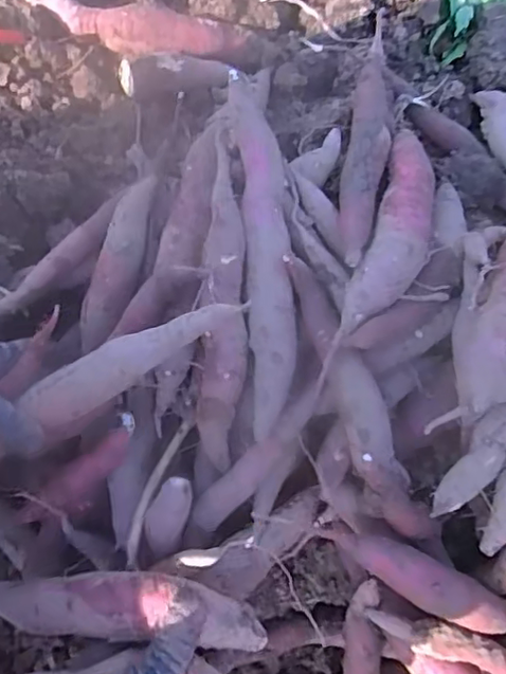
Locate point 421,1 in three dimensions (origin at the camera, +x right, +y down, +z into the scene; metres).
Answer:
(0.163, -0.324, 0.619)

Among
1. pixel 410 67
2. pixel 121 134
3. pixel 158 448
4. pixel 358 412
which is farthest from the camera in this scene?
pixel 410 67

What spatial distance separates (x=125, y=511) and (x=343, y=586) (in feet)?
0.576

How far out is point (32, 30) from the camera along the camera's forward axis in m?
0.560

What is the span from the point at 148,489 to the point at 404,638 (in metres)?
0.196

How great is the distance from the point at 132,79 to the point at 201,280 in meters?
0.238

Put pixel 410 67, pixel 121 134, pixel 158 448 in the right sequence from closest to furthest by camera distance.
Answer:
pixel 158 448 < pixel 121 134 < pixel 410 67

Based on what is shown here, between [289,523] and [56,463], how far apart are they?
7.27 inches

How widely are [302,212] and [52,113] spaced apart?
0.808 ft

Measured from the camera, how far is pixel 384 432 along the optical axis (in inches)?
17.06

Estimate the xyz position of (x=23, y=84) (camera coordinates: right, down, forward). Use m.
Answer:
(-0.200, -0.221, 0.561)

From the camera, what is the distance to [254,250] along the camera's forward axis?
1.490 ft

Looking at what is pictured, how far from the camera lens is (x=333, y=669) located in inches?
21.57

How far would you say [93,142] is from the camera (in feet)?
1.813

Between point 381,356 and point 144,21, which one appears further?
point 144,21

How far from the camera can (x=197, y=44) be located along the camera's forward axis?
0.586 m

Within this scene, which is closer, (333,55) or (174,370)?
(174,370)

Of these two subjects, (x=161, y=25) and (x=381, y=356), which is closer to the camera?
(x=381, y=356)

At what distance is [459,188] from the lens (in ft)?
1.759

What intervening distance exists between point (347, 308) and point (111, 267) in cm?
17.7

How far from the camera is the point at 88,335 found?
19.50 inches

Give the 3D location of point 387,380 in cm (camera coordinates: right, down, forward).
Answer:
(9.5, 3.0, 46.9)

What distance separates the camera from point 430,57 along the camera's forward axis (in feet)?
2.089
